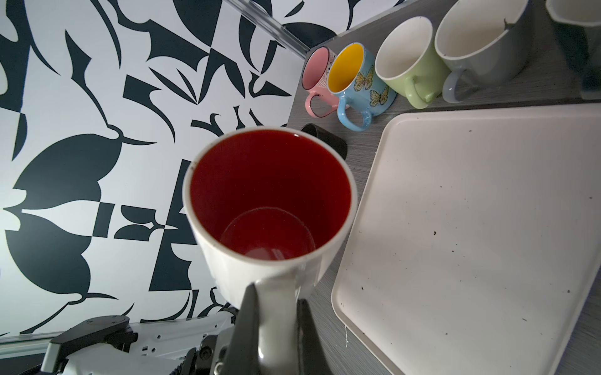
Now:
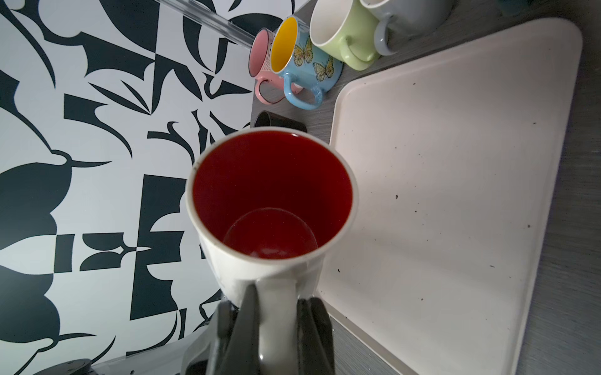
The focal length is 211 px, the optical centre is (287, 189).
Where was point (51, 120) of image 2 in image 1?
[112, 97]
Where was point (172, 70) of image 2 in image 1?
[222, 65]
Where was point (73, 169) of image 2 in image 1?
[123, 144]
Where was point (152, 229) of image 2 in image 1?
[181, 211]
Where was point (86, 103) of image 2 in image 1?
[144, 86]
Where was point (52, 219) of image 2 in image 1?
[98, 187]
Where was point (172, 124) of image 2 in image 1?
[214, 116]
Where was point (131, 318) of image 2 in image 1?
[150, 289]
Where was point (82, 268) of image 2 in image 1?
[116, 236]
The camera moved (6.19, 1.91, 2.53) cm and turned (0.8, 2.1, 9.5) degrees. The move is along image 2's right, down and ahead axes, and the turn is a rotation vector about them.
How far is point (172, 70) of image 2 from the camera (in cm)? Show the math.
In image 1: (222, 65)
Lens distortion: small, but non-square pixels can throw off triangulation
Depth by eye ≈ 63.4 cm
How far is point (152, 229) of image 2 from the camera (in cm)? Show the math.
In image 1: (181, 211)
Lens distortion: small
With the camera's turn undone = (181, 211) rotated by (-0.8, -2.1, -9.5) degrees = (176, 233)
Shift in x = 176 − 152 = 24 px
Pixels from centre = 176 − 287 = -111 px
Depth = (focal length × move right − pixels from centre × move ahead) / shift = (211 × 6.19 − (-111) × 2.53) / 24 = (1306.09 − (-280.83)) / 24 = 1586.92 / 24 = 66.1 cm
